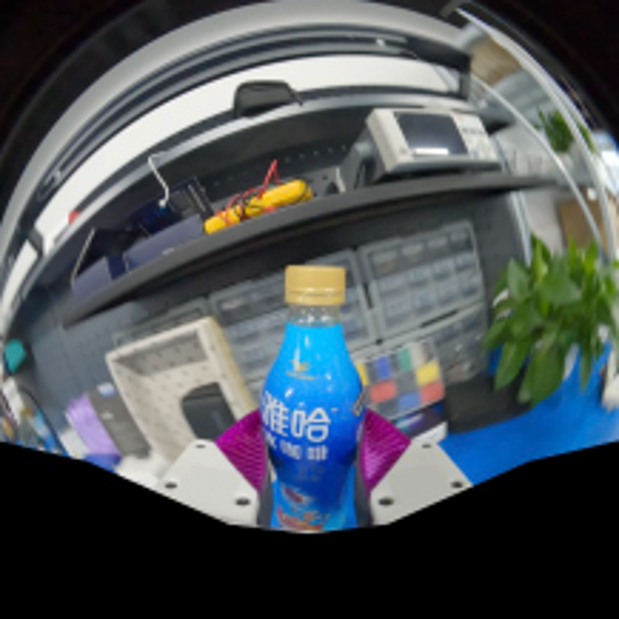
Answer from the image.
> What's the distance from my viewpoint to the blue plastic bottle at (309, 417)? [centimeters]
9.5 cm
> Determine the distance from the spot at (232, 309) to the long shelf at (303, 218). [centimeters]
23.3 cm
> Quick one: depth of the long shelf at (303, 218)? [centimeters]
29.3 cm
